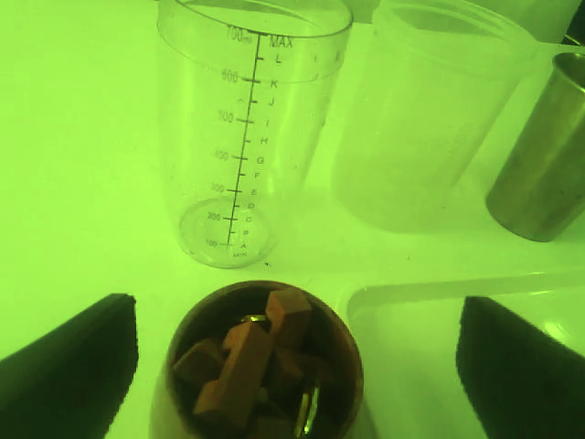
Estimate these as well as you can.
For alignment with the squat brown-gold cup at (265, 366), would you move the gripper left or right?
For the squat brown-gold cup at (265, 366), it's left.
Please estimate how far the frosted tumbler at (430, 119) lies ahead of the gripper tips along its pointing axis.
16.7 centimeters more.
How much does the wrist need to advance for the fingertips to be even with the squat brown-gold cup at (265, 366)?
Estimated 1.9 centimeters.
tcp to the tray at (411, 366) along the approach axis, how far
Roughly 10.0 centimeters.
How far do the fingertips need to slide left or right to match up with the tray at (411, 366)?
It comes to 6.5 centimeters to the right.
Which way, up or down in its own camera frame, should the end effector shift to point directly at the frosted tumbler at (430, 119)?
Up, as the camera sees it.
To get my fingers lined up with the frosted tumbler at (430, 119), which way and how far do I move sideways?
8.1 centimeters to the right.
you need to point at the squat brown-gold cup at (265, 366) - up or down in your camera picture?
In the picture, down.
